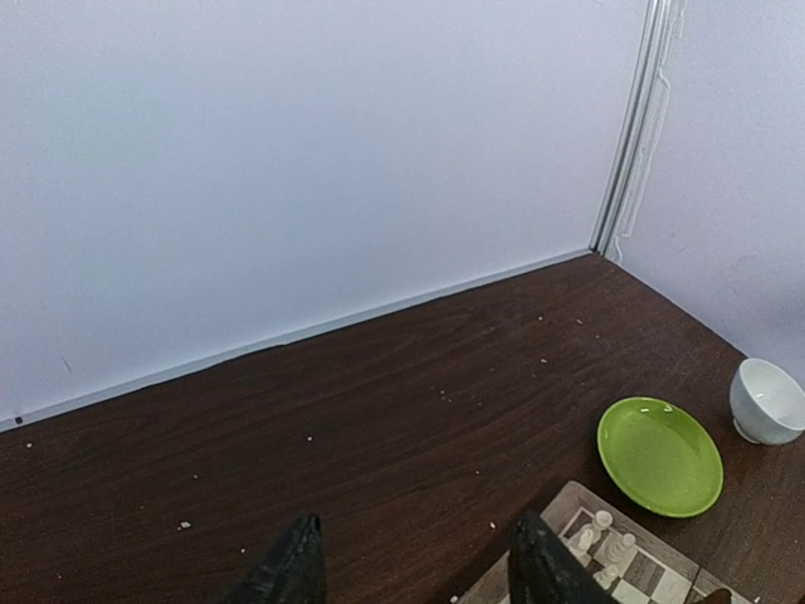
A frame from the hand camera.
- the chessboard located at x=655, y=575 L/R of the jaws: Right.
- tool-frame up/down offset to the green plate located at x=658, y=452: 197 millimetres down.
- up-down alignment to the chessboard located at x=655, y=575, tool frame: 200 millimetres down.
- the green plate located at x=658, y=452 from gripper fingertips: 386 millimetres.
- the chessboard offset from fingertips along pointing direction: 82 millimetres.
